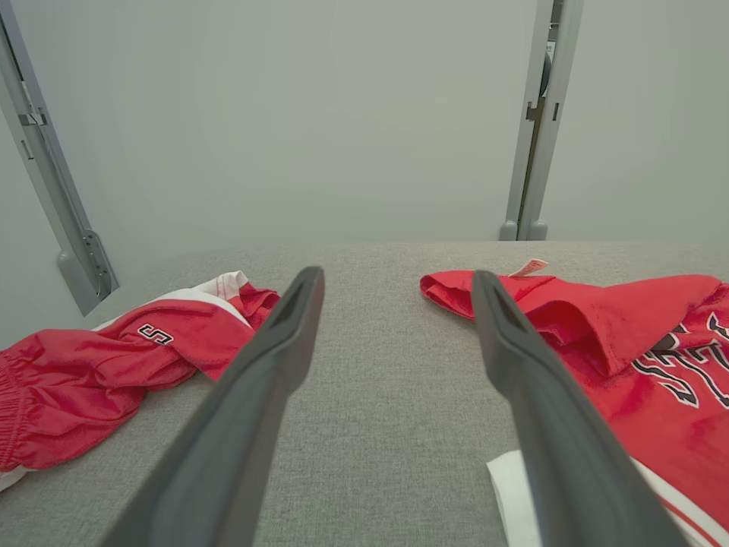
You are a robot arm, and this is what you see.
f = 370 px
* **real distance the point at (x=299, y=526) to the point at (x=130, y=447):** 12.7 centimetres
* **viewer distance to the point at (x=33, y=210):** 68.9 centimetres
* **the point at (x=130, y=447) distance to camera:** 25.0 centimetres
* **the point at (x=463, y=166) range from camera:** 78.4 centimetres
